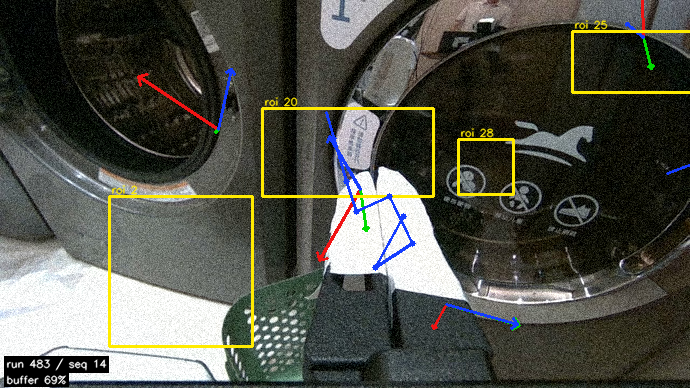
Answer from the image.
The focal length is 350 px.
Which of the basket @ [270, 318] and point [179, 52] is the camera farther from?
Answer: point [179, 52]
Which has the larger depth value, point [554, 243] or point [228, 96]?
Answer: point [228, 96]
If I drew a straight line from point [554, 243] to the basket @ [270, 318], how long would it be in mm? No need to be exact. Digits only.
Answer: 503
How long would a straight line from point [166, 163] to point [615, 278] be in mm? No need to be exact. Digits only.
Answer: 869
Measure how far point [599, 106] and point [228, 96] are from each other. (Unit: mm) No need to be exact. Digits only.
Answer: 533
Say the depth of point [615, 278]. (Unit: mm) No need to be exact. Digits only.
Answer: 516
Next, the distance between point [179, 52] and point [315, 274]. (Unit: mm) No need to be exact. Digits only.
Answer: 869
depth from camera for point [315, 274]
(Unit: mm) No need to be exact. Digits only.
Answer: 665
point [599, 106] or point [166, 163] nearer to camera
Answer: point [599, 106]
